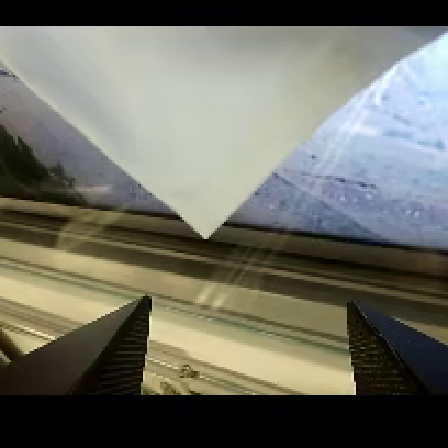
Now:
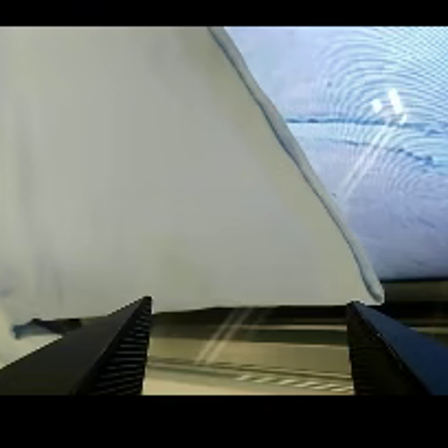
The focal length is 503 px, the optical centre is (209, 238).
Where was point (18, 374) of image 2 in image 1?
on the gripper
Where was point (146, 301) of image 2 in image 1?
on the gripper
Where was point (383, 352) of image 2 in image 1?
on the gripper
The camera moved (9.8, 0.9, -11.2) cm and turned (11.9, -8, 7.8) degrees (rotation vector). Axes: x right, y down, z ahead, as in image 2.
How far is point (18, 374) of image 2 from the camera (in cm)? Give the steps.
Same point in image 1: it moves with the camera, so can't triangulate
Depth by eye ~ 10.7 cm
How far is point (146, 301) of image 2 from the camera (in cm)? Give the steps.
Same point in image 1: it moves with the camera, so can't triangulate
Depth by eye ~ 16.3 cm
